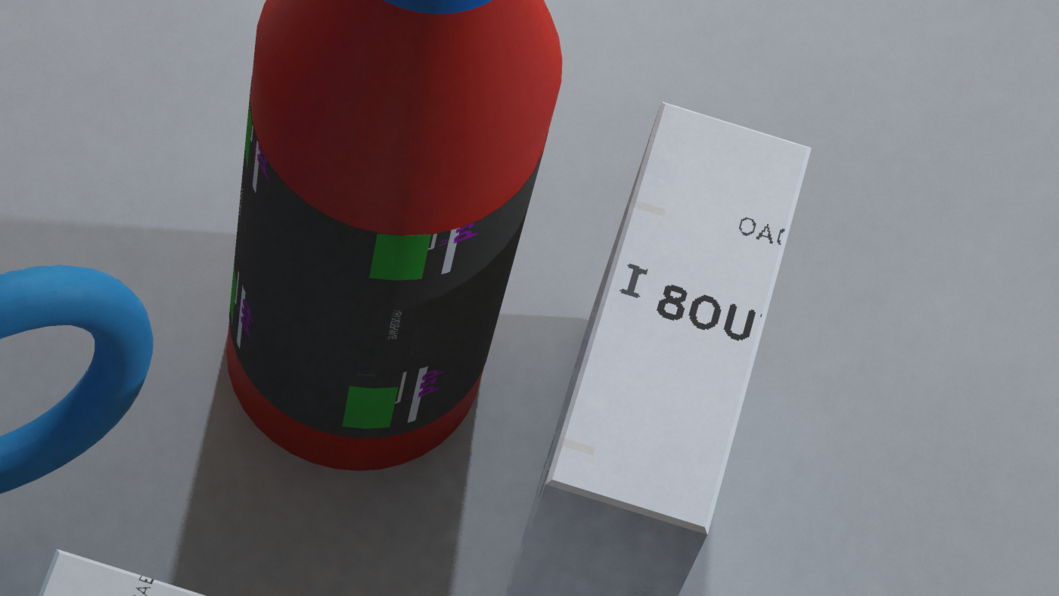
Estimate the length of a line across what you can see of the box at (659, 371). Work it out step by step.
Real span ≈ 2.8 cm
Endpoints: (580, 347), (743, 397)
Apparent span = √((743 - 580)² + (397 - 347)²) = 170 px
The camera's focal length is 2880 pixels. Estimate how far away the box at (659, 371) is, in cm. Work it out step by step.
Depth = focal length · real span / apparent span = 2880 · 2.8 / 170 = 47.4 cm
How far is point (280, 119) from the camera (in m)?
0.458
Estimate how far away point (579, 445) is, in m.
0.468
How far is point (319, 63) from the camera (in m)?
0.448
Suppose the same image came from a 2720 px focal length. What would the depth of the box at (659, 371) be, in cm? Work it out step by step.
Depth = focal length · real span / apparent span = 2720 · 2.8 / 170 = 44.8 cm
